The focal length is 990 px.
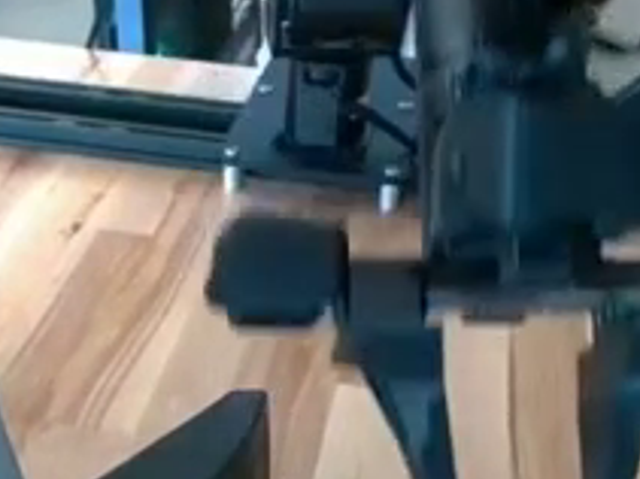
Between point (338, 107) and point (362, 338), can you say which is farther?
point (338, 107)

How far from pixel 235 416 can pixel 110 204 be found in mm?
592

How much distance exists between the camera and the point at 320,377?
0.526m

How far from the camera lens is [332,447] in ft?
1.571

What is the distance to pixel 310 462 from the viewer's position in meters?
0.470

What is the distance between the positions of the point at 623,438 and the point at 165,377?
283mm

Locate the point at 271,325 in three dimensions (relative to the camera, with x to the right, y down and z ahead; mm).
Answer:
(-14, 27, 302)

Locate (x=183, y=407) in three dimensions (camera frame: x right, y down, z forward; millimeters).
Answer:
(-68, 86, 500)

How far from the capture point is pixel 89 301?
57.9 cm

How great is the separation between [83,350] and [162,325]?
0.046 m

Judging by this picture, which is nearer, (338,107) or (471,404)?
(471,404)

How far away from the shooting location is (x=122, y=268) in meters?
0.609

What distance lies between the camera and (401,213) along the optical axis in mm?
681

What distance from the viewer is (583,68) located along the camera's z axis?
25.6 cm

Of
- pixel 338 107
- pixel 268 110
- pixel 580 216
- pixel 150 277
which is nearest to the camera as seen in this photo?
pixel 580 216

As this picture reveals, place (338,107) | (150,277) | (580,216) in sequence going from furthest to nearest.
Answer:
(338,107) > (150,277) > (580,216)

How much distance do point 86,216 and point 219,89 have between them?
8.29 inches

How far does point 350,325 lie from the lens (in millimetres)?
300

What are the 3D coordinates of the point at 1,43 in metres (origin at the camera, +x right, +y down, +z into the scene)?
(-0.274, -0.168, 0.876)

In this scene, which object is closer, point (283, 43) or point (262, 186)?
point (283, 43)

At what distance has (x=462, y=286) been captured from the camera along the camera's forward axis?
30.1cm

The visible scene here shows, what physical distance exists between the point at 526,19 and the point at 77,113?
0.566 m

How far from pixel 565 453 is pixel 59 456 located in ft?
0.810
